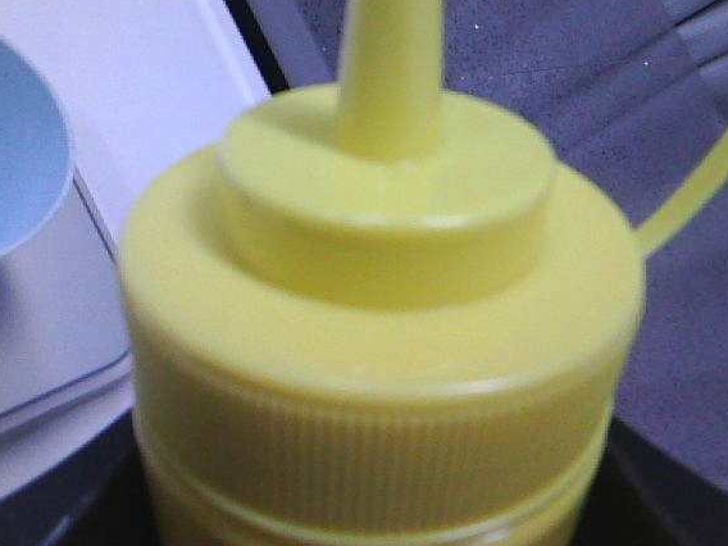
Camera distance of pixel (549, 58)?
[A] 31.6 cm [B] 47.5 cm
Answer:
[B] 47.5 cm
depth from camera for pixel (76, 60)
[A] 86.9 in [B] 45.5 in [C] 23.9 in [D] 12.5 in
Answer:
[D] 12.5 in
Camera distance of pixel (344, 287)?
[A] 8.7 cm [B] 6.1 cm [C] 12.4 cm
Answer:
[B] 6.1 cm
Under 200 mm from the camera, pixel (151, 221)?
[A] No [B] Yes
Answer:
[B] Yes
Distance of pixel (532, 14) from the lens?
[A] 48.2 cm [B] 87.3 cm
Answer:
[A] 48.2 cm
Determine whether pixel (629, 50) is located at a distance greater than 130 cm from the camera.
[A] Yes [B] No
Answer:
[B] No
